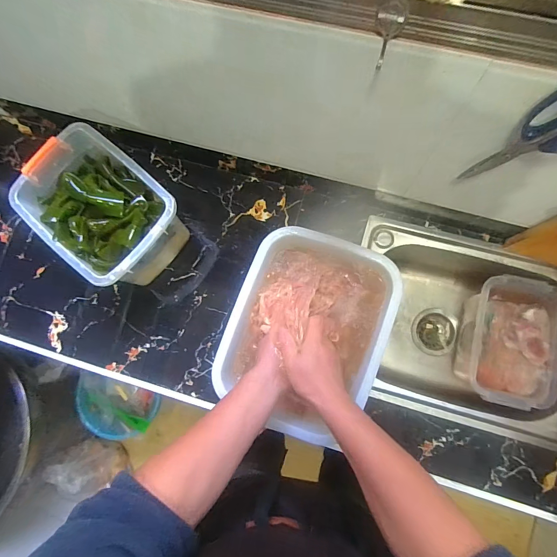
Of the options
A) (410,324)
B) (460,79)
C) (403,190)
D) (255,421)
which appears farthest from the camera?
(410,324)

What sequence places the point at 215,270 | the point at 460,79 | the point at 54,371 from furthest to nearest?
1. the point at 54,371
2. the point at 215,270
3. the point at 460,79

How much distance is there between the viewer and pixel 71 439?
3.762ft

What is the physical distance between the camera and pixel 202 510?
355mm

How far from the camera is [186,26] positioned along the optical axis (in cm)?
38.3

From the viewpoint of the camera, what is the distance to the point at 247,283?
563 millimetres

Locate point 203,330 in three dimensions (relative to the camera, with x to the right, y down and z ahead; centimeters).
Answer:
(-14.7, 10.4, 66.5)

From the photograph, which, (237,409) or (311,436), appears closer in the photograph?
(237,409)

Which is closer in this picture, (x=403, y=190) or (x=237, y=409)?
(x=237, y=409)

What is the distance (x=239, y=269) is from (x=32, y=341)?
1.391ft

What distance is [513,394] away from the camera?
25.26 inches

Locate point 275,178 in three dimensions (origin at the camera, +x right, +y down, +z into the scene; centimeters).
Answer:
(-0.6, -19.7, 69.4)

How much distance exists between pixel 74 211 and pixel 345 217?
18.60 inches

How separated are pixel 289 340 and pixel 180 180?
42.3cm

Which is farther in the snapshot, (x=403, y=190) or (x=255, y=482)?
(x=403, y=190)

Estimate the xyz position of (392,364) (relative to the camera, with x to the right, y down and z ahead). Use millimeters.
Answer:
(263, 201, 777)

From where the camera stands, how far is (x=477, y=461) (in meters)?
0.576

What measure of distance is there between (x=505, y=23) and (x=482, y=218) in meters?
0.361

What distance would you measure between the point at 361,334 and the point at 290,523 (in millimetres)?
293

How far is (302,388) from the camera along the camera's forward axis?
438 millimetres

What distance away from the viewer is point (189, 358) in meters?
0.653

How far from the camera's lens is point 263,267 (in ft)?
1.895

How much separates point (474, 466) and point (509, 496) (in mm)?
69
